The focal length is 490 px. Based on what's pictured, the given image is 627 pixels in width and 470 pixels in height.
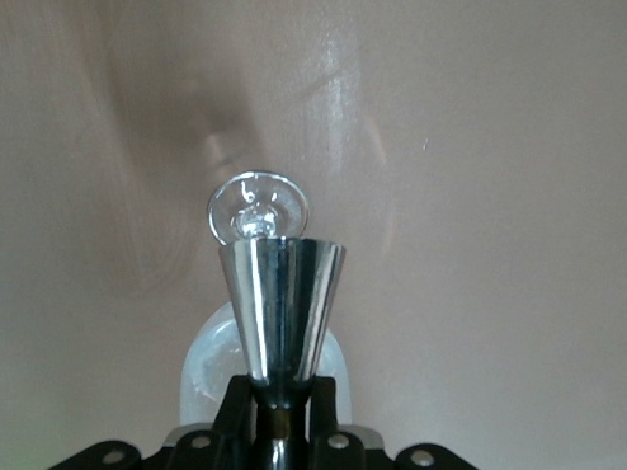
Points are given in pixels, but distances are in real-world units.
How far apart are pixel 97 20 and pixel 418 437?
1.624 ft

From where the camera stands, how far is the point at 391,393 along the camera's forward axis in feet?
1.592

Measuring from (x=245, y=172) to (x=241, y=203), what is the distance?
2.4 centimetres

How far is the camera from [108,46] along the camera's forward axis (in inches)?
10.54

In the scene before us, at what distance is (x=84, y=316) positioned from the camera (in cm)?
38.2

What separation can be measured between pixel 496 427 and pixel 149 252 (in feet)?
1.406

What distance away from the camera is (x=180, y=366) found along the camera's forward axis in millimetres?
429

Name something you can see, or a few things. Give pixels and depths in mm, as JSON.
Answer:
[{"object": "steel jigger", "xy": [279, 297], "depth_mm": 142}]

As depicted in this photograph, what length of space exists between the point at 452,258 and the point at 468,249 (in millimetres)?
14

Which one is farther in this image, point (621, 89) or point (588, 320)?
point (588, 320)

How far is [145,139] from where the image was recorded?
30.2cm

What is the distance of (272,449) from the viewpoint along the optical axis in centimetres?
14.2

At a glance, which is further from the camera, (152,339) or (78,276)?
(152,339)

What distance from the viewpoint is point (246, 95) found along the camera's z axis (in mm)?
292

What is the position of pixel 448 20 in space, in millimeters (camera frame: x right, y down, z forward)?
(77, -122, 279)

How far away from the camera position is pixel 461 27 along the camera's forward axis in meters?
0.282

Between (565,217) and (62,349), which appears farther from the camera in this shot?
(62,349)

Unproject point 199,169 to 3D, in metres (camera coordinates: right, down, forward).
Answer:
(-0.073, -0.042, 0.318)
